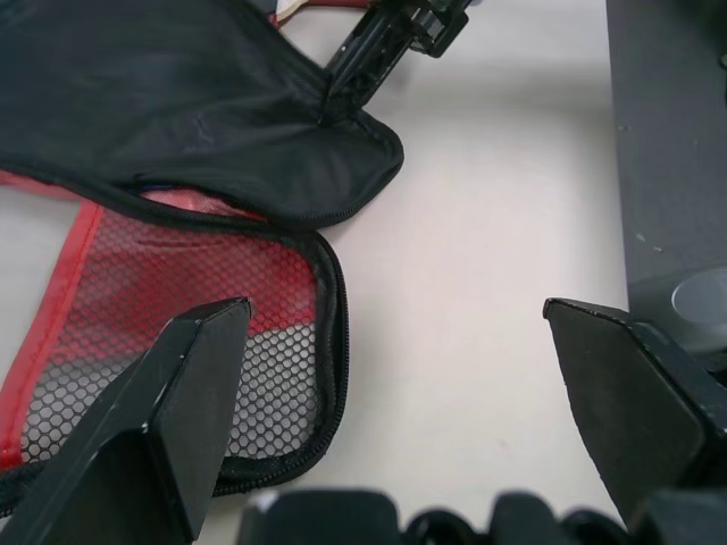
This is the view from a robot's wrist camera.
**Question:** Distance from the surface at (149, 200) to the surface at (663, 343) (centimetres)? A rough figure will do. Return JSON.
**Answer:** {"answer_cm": 19}

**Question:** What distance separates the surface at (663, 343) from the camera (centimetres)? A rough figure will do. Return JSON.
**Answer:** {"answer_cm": 7}

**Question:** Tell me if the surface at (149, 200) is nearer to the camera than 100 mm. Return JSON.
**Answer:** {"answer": false}

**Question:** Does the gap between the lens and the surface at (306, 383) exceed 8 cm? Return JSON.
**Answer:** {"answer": true}

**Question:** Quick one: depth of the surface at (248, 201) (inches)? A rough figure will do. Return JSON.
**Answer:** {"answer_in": 8}

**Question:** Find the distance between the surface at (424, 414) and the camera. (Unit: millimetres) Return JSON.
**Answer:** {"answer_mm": 177}

